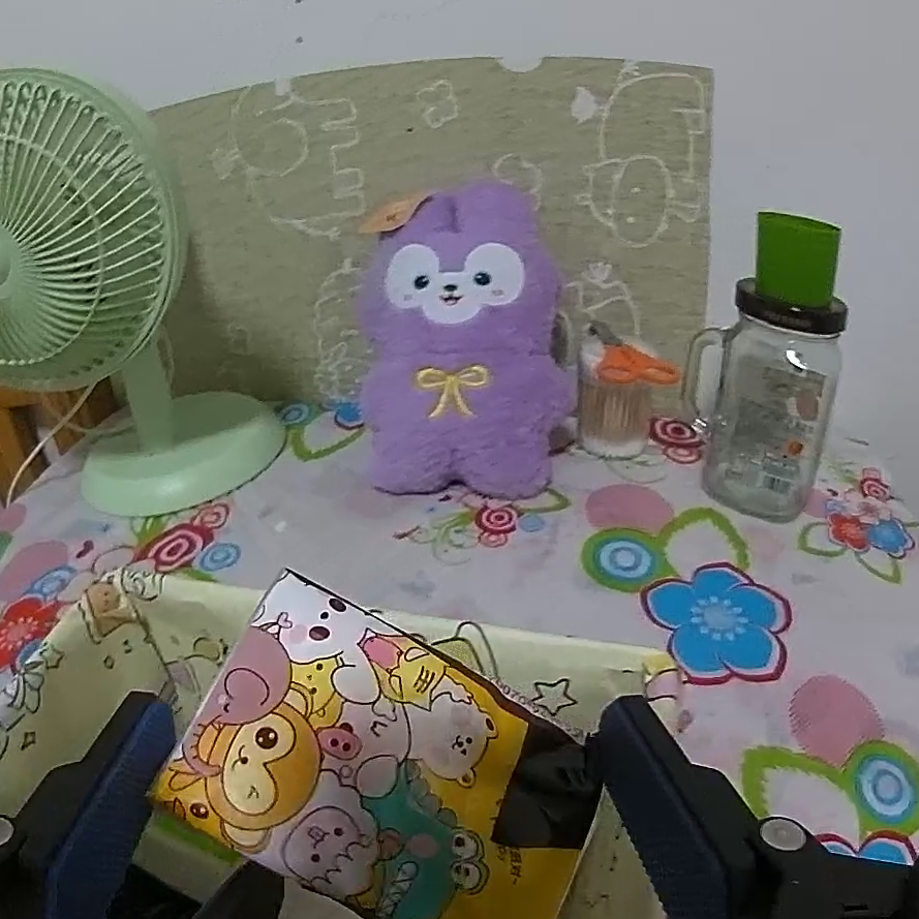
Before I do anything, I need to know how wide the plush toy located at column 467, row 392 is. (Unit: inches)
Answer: The breadth of the plush toy located at column 467, row 392 is about 4.6 inches.
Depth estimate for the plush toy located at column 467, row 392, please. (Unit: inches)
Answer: The plush toy located at column 467, row 392 appears at a camera distance of 14.8 inches.
